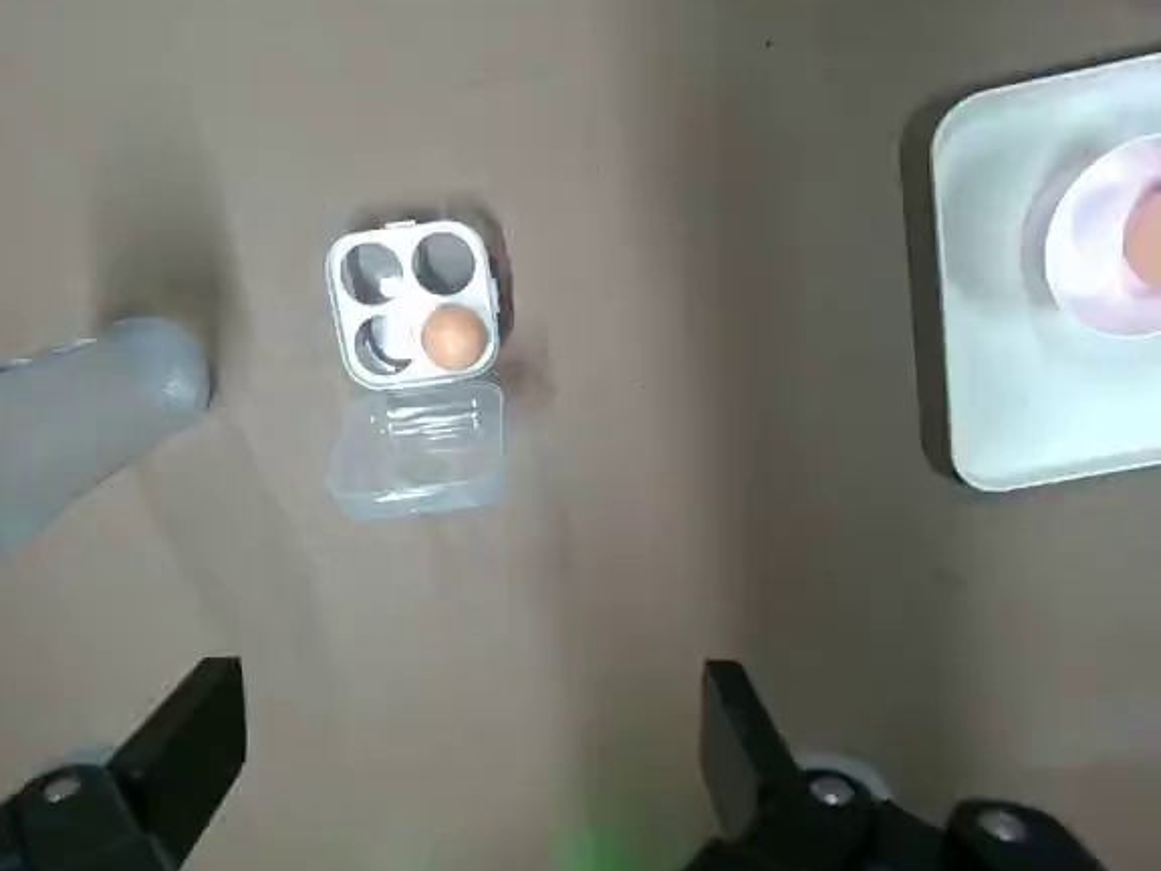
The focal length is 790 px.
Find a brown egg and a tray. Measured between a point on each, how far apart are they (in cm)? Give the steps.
Brown egg: at (456, 335), depth ≈ 48.3 cm
Tray: at (1051, 402), depth ≈ 53.2 cm
Difference across the image ≈ 40.5 cm
Depth difference = 53.2 - 48.3 = 4.9 cm
Straight-line distance = √(difference across the image² + depth difference²) = √(40.5² + 4.9²) = 40.8 cm
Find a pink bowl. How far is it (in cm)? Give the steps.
Pixel: (1095, 287)
Opposite edges: (1102, 158), (1102, 333)
Span in pixels = 333 - 158 = 175 px
Actual span ≈ 10.7 cm
Depth = focal length × actual span / span in pixels = 790 × 10.7 / 175 = 48.3 cm
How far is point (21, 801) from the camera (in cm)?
9.6
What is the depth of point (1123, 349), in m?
0.522
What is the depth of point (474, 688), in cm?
60.9
